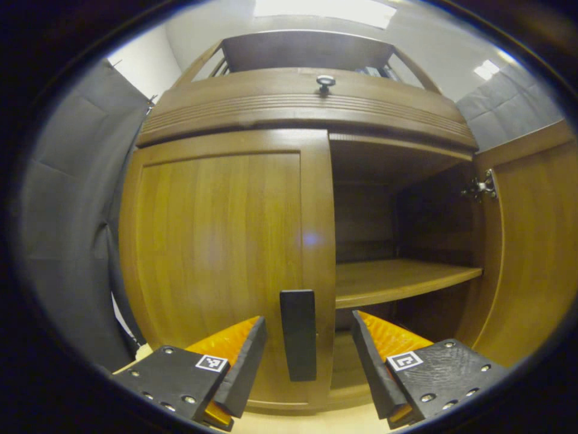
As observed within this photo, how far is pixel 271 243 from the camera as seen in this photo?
0.21 meters

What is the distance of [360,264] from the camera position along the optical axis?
0.49 metres

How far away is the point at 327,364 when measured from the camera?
0.606 ft

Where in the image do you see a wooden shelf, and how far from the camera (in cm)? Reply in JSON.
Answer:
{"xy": [397, 280], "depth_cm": 27.3}

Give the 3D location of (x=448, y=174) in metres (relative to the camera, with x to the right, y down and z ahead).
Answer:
(0.346, -0.110, 0.307)

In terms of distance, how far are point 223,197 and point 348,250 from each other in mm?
433

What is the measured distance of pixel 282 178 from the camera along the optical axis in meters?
0.22

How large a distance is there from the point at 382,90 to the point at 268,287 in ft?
1.29

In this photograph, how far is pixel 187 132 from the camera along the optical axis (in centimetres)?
22.9

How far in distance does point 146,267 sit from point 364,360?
0.28 m

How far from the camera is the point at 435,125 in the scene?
223mm

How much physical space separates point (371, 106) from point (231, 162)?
225mm

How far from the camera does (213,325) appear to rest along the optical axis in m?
0.20

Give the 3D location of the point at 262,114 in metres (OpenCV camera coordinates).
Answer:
(-0.040, -0.160, 0.229)

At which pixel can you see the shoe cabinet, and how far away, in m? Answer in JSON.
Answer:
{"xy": [306, 108], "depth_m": 0.229}

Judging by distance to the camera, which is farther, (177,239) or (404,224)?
(404,224)

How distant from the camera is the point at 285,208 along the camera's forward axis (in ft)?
0.72

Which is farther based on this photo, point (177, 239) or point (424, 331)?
point (424, 331)
